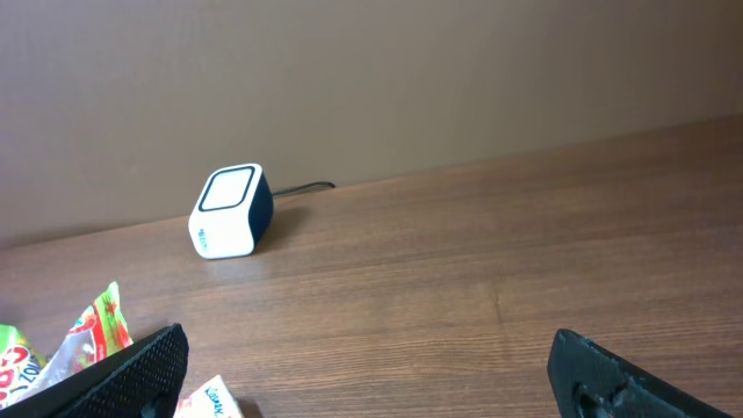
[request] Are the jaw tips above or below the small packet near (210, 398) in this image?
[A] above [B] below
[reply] A
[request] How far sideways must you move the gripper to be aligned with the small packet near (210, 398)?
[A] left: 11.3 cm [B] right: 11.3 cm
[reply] A
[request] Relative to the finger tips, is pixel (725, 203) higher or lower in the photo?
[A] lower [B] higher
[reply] B
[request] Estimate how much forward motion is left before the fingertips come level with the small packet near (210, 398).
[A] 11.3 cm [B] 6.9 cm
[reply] A
